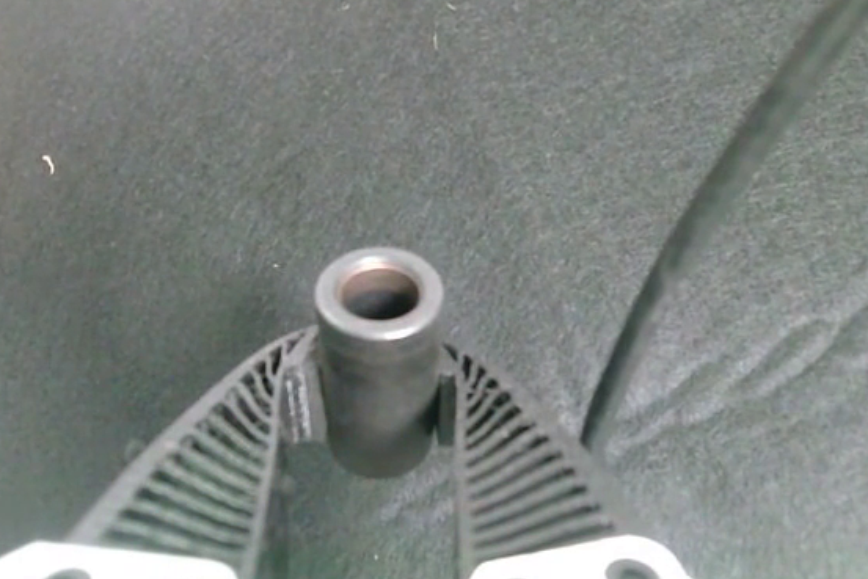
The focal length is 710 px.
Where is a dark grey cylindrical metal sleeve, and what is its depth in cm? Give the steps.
Pixel: (380, 292)
Edge pixels: (320, 362), (438, 362)
Apparent span = 438 − 320 = 118 px
Physical span ≈ 1.8 cm
Distance = focal length × physical span / apparent span = 710 × 1.8 / 118 = 10.8 cm
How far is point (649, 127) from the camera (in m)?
0.180
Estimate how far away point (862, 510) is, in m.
0.145
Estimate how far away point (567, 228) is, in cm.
17.6
